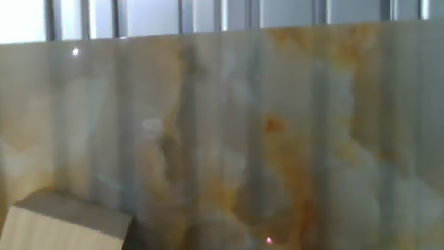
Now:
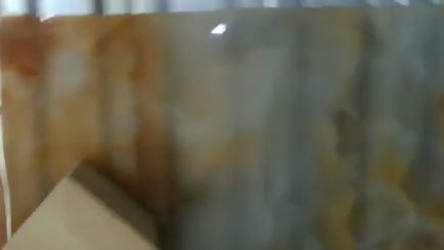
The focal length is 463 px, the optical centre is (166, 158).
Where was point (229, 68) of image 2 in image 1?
[51, 95]
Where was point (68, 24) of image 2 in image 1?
out of view
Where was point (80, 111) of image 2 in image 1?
out of view
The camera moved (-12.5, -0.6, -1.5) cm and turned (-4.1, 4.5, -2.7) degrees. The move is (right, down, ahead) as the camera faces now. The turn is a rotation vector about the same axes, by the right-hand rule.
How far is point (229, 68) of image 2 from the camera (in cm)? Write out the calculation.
Same point in image 1: (51, 95)
Lens distortion: small
Corrected for the turn = (51, 95) rotated by (4.1, -4.5, 2.7) degrees = (14, 53)
Shift in x = 14 - 229 = -215 px
Pixels from centre = 14 - 166 = -152 px
Depth = (focal length * move right - pixels from centre * move ahead) / shift = (463 * (-12.5) - (-152) * (-1.5)) / (-215) = (-5787.5 - 228) / (-215) = -6015.5 / (-215) = 28.0 cm
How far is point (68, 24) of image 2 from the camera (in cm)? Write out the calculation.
Same point in image 1: out of view, so can't triangulate
Estimated depth ~ 27.4 cm
